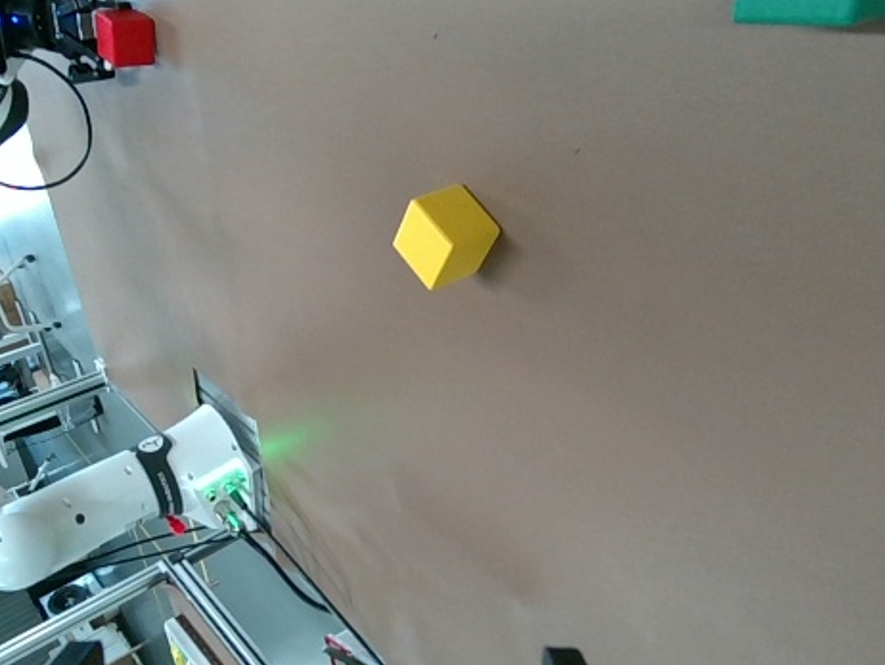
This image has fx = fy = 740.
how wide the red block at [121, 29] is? 6.3 cm
